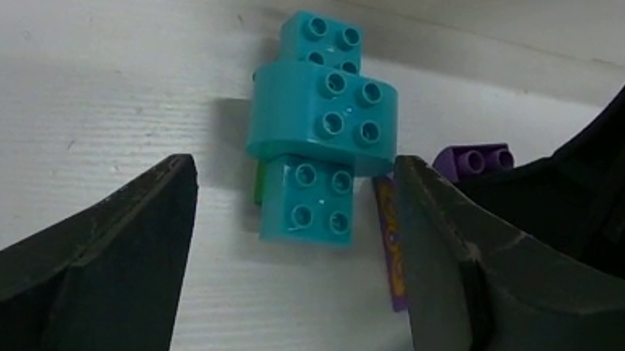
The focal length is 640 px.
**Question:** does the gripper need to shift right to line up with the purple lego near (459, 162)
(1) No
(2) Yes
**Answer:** 2

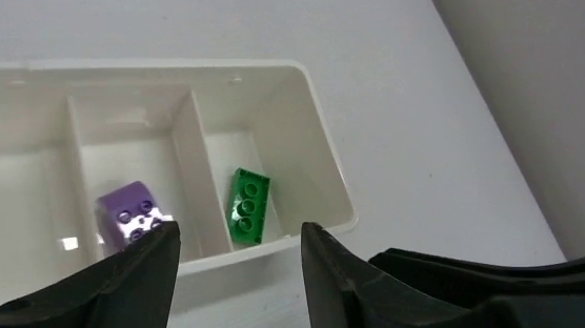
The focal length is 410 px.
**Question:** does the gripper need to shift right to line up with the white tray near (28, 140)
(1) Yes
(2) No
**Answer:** 2

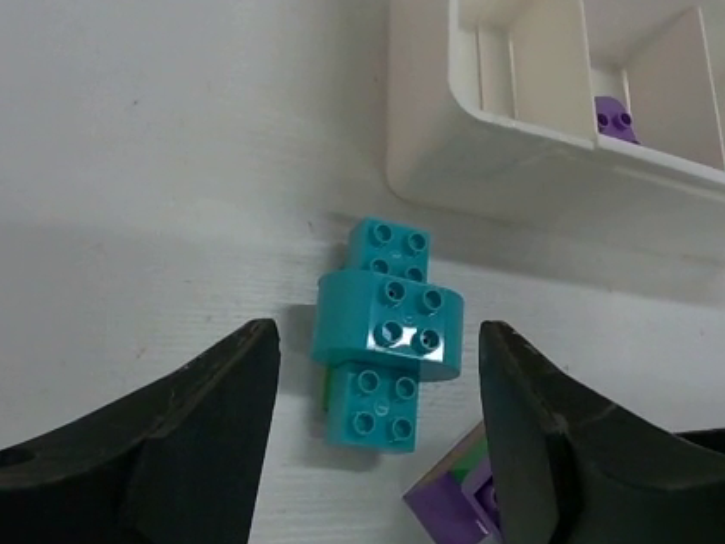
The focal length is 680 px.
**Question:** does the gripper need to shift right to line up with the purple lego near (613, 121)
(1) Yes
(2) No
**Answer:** 1

